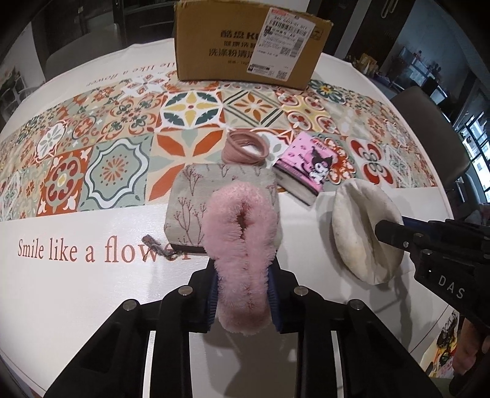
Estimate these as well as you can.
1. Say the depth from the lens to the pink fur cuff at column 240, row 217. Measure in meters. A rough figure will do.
0.10 meters
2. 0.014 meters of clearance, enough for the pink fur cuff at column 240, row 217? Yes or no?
no
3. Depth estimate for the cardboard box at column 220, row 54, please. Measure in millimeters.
213 millimeters
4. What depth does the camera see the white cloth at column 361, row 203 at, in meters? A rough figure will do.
0.14 meters
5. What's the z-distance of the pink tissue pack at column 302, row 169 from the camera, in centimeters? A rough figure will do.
17 centimeters
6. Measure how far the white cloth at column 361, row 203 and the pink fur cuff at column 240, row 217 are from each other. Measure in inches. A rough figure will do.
4 inches
